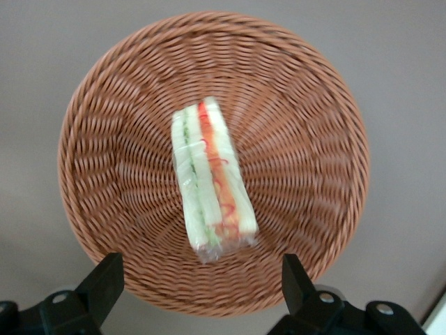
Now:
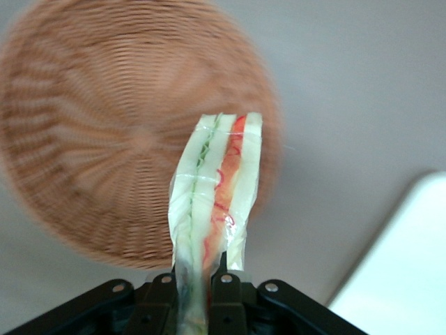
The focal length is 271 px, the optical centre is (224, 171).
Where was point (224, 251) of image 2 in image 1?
moved
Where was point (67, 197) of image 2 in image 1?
[130, 239]
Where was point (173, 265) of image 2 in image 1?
on the gripper
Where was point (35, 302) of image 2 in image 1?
out of view
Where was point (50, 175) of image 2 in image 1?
[114, 216]
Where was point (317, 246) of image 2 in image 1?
[393, 283]
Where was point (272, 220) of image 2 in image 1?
[346, 255]
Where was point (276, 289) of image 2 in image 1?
on the gripper
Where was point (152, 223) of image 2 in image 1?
[219, 264]
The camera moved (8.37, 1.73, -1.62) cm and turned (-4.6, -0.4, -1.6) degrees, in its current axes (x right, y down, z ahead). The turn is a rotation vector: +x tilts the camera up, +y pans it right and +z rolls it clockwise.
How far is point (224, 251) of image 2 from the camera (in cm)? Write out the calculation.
Same point in image 1: it moved, so can't triangulate
Estimated depth ≈ 13.8 cm
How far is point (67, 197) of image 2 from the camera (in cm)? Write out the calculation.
Same point in image 1: (130, 239)
Lens distortion: small
With the camera's turn undone = (130, 239) rotated by (4.6, 0.4, 1.6) degrees = (132, 214)
Parallax in x = 132 - 67 = 65 px
Pixels from centre = 132 - 224 = -92 px
Depth = (focal length × move right - pixels from centre × move ahead) / parallax = (271 × 8.37 - (-92) × (-1.62)) / 65 = (2268.27 - 149.04) / 65 = 2119.23 / 65 = 32.6 cm
